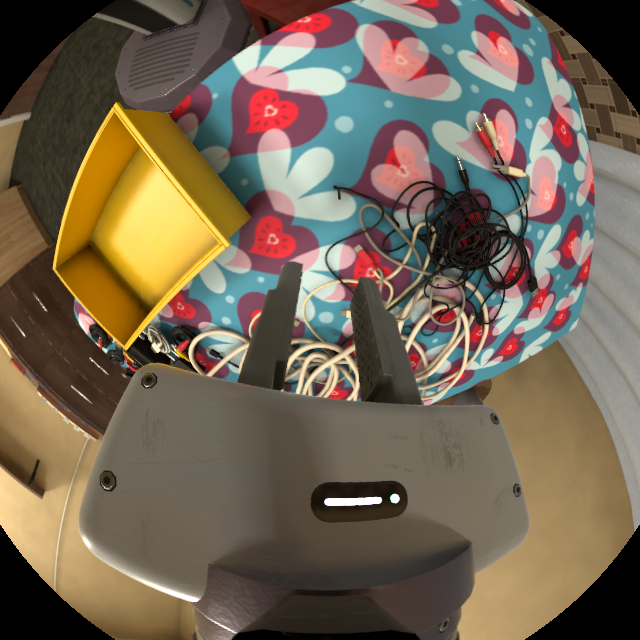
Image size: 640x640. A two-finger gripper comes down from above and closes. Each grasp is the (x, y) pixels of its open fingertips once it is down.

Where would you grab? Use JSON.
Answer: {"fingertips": [[498, 189], [500, 121]]}

